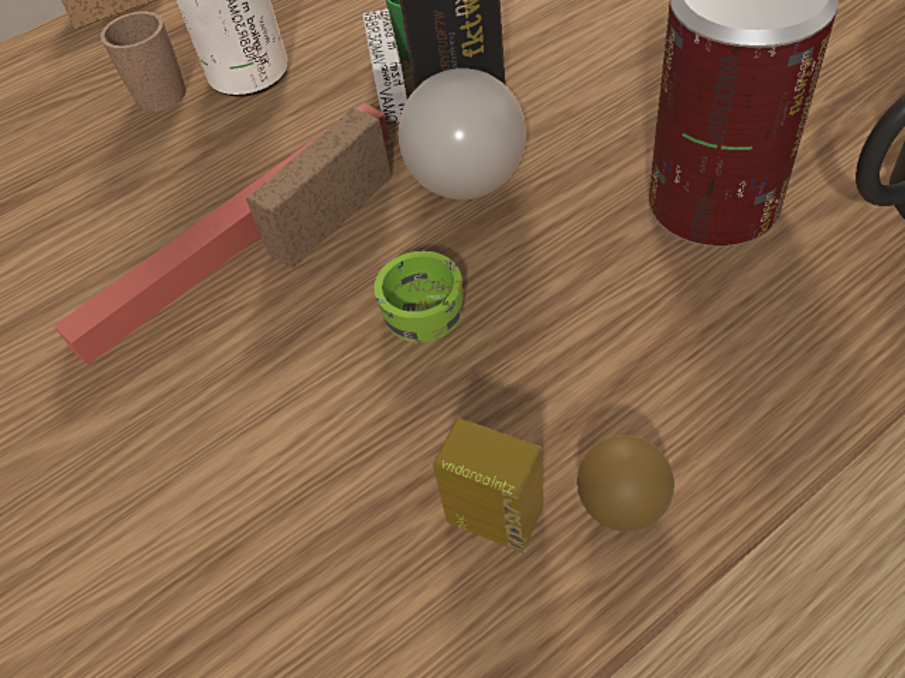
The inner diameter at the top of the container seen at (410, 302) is 34 mm.
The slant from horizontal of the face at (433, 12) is 90°.
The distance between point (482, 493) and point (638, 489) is 58 mm.
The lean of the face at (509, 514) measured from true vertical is 0°.
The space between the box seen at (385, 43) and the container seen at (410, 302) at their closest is 127 mm.
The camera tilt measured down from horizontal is 52°.
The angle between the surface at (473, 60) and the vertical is 0°.
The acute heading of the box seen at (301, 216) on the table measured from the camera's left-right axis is 53°.
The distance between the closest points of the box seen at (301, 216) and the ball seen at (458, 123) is 11 mm.
